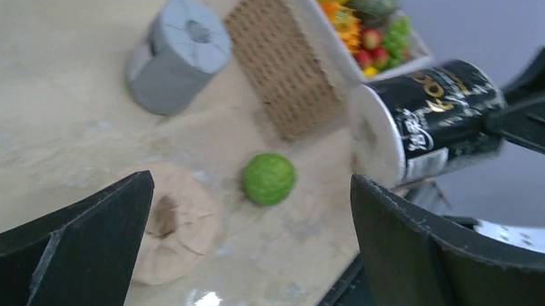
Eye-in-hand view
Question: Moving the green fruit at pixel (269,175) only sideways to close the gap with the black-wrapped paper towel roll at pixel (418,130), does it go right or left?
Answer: right

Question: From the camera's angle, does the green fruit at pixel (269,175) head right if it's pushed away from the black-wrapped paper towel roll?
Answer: no

